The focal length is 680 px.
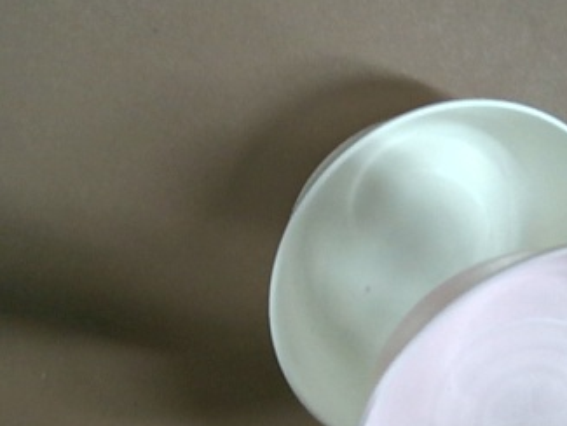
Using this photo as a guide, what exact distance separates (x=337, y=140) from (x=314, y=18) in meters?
0.039

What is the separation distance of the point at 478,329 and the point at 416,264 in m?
0.067

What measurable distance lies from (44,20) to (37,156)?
39 mm

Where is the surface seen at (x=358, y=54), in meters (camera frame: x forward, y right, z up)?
(0.222, 0.025, 0.051)

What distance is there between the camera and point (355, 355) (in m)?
0.243

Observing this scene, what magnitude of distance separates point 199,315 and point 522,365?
0.113 metres

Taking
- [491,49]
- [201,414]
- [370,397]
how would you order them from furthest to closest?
[201,414]
[491,49]
[370,397]

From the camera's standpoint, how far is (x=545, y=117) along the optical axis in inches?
8.41

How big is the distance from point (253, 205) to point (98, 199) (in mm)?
48

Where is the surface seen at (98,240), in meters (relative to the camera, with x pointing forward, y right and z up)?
(0.227, -0.058, -0.009)

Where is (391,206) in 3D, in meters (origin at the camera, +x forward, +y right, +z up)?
(0.231, 0.037, 0.002)

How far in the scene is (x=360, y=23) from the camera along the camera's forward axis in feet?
0.719

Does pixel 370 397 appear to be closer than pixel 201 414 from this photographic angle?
Yes

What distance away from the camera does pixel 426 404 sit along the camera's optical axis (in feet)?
0.577

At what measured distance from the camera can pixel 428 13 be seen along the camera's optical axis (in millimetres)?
221

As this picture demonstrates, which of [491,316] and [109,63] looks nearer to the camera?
[491,316]

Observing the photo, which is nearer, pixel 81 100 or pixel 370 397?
pixel 370 397

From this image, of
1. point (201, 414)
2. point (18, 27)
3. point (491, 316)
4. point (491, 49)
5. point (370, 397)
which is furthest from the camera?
point (201, 414)

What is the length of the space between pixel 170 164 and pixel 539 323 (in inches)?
4.87

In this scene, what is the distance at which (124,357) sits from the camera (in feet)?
0.784

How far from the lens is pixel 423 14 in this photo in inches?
8.71

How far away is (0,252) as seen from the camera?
22.3cm

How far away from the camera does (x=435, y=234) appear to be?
236 millimetres
